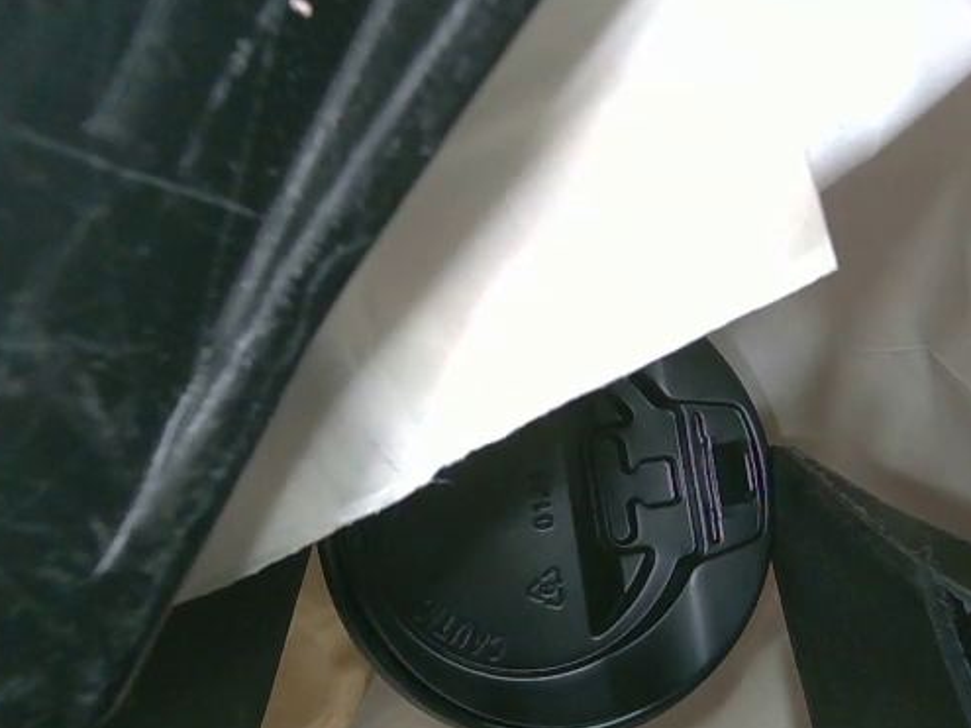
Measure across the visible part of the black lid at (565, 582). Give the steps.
Physical size ≈ 7.1 cm
Edge pixels: (387, 677), (767, 477)
Size in pixels = √((767 − 387)² + (677 − 477)²) = 429 px
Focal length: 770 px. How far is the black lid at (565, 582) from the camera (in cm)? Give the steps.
Distance = focal length × physical size ÷ size in pixels = 770 × 7.1 ÷ 429 = 12.7 cm
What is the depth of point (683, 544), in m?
0.13
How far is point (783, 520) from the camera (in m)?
0.14
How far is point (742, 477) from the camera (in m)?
0.14
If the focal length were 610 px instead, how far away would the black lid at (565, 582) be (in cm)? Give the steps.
Distance = focal length × physical size ÷ size in pixels = 610 × 7.1 ÷ 429 = 10.1 cm
